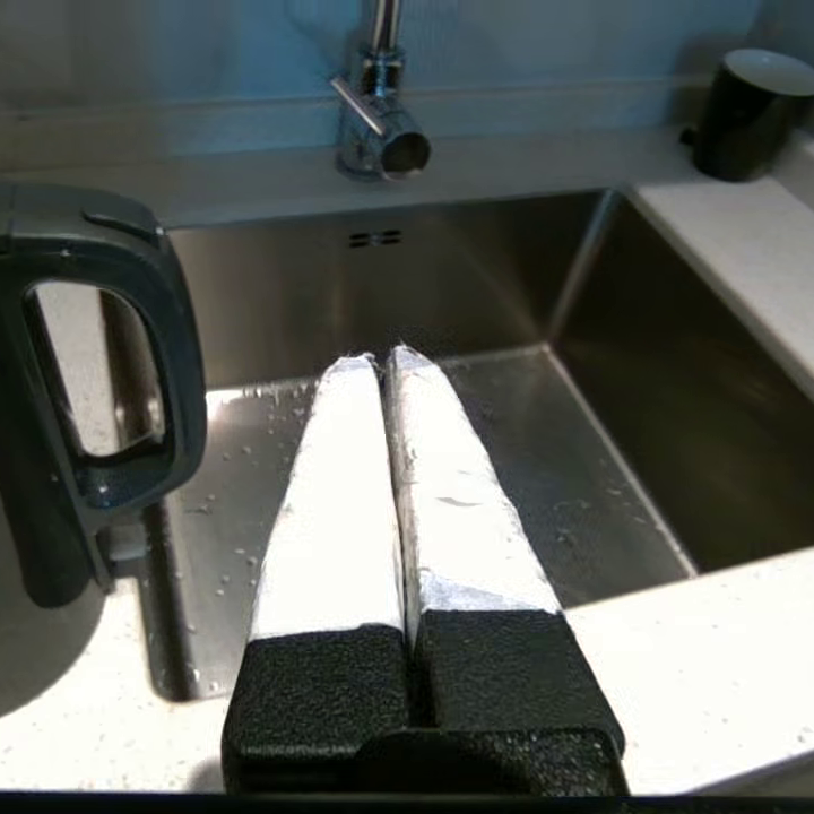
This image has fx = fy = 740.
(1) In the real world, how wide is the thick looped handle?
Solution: About 64 millimeters across.
